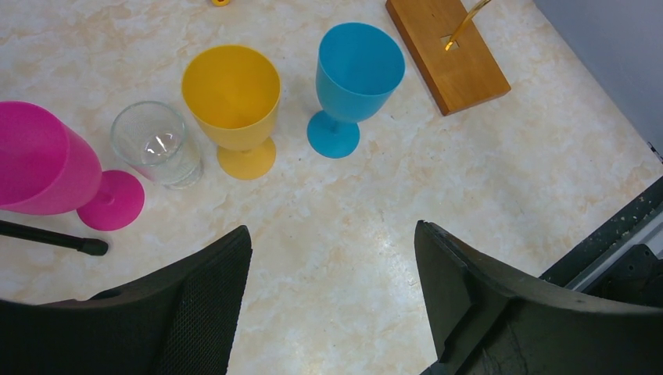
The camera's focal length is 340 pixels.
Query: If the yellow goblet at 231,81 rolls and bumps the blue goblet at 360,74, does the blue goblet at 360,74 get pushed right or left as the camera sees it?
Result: Right
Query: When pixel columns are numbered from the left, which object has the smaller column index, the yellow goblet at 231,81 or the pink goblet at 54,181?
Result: The pink goblet
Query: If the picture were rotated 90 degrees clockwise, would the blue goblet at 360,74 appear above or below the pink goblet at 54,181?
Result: Below
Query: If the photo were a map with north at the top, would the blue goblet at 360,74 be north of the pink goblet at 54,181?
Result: Yes
